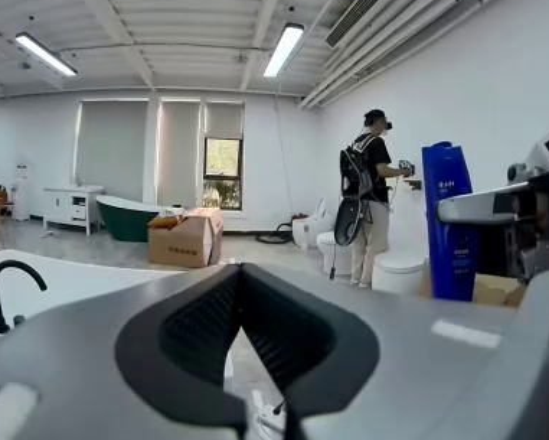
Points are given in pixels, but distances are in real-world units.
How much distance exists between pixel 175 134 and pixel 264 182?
200.4cm

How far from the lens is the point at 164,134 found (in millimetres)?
3613

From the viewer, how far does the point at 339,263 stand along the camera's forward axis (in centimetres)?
265.7

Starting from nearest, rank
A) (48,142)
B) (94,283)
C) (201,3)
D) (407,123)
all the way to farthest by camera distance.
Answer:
1. (94,283)
2. (201,3)
3. (407,123)
4. (48,142)

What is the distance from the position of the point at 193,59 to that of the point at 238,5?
1458 mm

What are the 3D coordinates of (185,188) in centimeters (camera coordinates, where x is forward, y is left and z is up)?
(394.2, 172.0, 56.5)

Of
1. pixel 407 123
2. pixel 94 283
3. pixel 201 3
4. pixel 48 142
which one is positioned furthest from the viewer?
pixel 48 142

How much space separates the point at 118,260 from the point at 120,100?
309.7 centimetres

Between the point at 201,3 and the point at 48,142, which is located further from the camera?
the point at 48,142

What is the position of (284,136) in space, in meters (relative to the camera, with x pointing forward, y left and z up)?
(4.104, -0.230, 1.643)

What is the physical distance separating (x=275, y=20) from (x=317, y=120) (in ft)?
8.30

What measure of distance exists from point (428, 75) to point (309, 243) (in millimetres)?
2835

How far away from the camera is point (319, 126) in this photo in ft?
13.85

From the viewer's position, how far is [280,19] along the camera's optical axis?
1798 millimetres

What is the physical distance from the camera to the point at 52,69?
77.71 inches

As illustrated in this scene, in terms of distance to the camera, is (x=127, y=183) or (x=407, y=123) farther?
(x=127, y=183)

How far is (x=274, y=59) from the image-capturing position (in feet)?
7.40

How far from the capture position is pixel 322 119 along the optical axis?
4.17 m

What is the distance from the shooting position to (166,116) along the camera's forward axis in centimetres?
354.5

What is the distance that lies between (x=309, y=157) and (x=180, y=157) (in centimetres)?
256.9

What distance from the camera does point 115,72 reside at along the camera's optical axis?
8.522 feet

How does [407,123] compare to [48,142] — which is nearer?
[407,123]

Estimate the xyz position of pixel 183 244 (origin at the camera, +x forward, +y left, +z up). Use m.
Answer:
(2.501, 1.066, -0.326)
